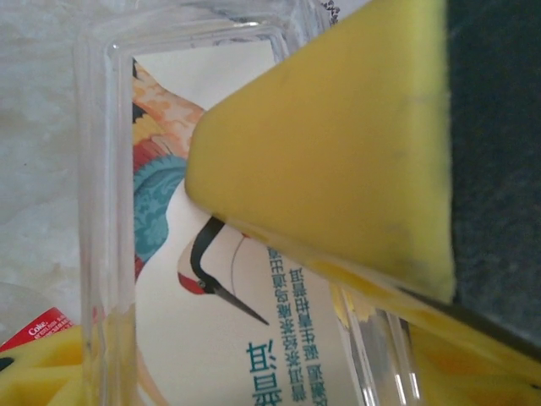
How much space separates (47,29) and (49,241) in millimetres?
215

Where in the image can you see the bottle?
(40, 327)

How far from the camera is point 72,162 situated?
268 millimetres

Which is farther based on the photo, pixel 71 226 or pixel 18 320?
pixel 71 226

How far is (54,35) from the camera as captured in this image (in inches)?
12.33

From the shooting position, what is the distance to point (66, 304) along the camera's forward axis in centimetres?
22.2

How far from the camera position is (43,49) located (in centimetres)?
30.0

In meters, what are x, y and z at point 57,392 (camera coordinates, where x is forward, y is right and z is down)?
(0.063, -0.040, 0.036)

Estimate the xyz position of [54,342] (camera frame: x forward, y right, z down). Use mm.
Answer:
(71, -46, 30)

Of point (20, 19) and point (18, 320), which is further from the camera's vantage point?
point (20, 19)

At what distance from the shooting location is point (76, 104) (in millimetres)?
294

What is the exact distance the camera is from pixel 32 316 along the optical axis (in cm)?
20.9

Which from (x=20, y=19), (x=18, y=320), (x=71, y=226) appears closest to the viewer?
(x=18, y=320)

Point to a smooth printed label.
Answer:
[220,338]

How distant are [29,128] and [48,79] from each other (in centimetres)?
5.8

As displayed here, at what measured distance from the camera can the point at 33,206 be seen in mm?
238

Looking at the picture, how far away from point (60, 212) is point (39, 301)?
0.215 ft

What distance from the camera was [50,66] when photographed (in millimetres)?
296

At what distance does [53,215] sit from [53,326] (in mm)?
109
